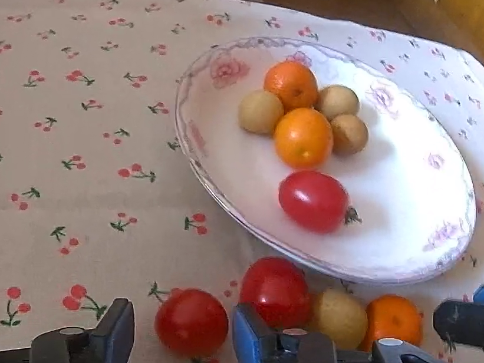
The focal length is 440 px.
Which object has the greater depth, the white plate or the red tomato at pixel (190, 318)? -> the white plate
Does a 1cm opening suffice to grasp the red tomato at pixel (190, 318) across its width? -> no
